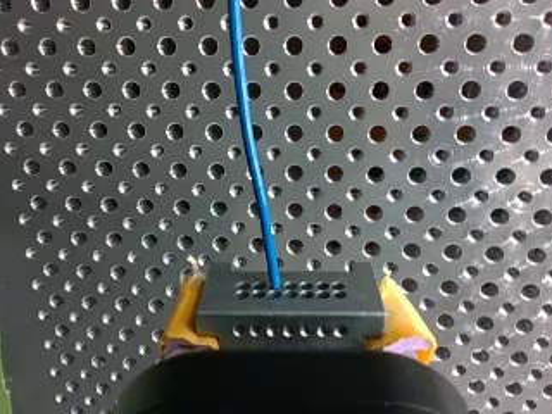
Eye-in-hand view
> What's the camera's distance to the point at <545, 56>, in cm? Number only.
22.8
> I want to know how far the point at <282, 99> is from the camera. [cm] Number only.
25.0
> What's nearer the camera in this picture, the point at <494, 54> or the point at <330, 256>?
point at <494, 54>
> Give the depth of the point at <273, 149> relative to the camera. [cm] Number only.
26.3
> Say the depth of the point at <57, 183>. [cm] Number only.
28.2
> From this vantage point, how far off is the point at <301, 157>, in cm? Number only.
25.8
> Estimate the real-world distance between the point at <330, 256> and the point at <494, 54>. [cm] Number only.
12.3
